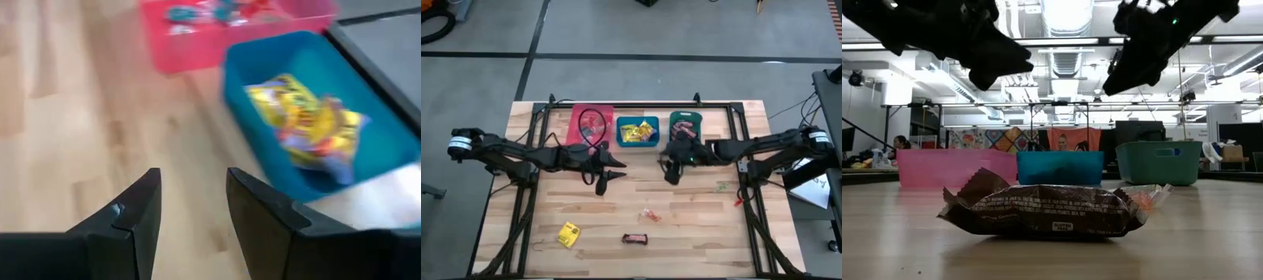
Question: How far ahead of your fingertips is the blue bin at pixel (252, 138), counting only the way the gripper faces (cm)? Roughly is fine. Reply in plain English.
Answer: The gripper's remaining advance to be level with the blue bin at pixel (252, 138) is 16 cm.

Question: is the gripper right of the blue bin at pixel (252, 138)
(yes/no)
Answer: no

